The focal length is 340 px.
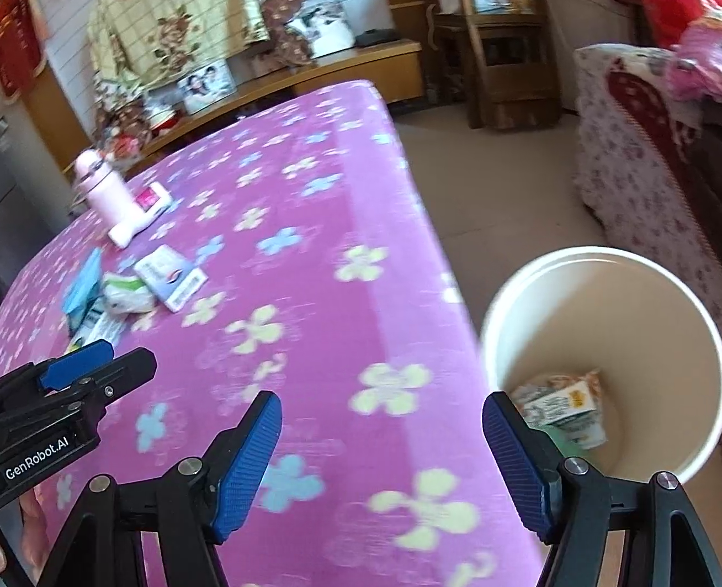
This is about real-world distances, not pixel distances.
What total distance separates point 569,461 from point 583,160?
946 millimetres

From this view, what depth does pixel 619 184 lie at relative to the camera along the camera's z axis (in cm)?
58.6

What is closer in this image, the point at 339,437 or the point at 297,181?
the point at 339,437

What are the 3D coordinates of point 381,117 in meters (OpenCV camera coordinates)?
(0.029, -0.270, 0.475)

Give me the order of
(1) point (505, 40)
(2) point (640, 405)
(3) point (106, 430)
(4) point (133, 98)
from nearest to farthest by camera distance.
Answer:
1. (3) point (106, 430)
2. (2) point (640, 405)
3. (1) point (505, 40)
4. (4) point (133, 98)

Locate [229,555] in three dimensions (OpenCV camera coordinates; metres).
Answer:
(-0.078, 0.148, 0.142)

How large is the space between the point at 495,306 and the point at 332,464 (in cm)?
21.1

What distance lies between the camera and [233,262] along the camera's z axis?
0.314 metres

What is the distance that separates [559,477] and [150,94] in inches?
75.91

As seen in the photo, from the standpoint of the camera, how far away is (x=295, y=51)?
3.998 feet

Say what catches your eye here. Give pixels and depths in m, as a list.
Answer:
- cream bin [667,316]: 0.264 m
- wooden chair [490,28]: 0.948 m
- low cabinet [319,78]: 1.202 m

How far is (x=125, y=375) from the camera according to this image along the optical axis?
14.0cm

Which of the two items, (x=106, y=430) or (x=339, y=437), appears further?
(x=106, y=430)

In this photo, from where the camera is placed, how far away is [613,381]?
392 mm

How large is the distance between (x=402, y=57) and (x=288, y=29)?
509 millimetres

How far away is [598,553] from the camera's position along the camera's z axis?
3.8 centimetres

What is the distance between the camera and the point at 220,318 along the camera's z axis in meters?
0.267

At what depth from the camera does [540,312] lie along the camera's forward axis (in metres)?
0.364
